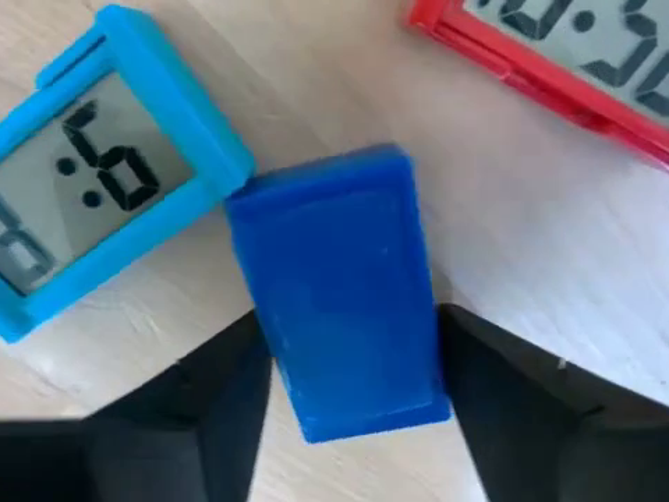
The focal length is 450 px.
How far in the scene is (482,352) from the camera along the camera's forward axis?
84 millimetres

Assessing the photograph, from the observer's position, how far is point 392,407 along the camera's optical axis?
10.1cm

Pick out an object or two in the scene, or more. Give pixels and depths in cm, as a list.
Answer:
- blue block [340,292]: 9.1 cm
- teal clock [56,244]: 8.7 cm
- red clock [600,70]: 8.1 cm

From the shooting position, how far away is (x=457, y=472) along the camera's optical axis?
137mm

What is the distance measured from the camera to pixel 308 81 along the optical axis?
0.292 feet

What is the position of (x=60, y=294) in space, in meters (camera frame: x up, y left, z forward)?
(-0.009, 0.054, 0.088)

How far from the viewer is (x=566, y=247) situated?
10.7 cm

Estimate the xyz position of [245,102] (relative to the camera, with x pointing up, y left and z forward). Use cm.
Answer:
(3.0, 1.8, 9.0)

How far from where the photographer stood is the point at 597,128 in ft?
0.29

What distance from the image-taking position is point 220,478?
0.07 meters

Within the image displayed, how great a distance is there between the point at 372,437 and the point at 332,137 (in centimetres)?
8.5

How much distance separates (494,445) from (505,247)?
0.147 ft

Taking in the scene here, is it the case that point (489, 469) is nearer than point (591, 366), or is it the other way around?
point (489, 469)

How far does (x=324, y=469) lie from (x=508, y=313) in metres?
0.07

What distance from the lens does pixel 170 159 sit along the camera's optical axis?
0.267ft

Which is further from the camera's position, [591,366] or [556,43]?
[591,366]

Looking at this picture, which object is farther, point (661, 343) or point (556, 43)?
point (661, 343)

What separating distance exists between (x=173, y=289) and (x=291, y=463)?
64 millimetres
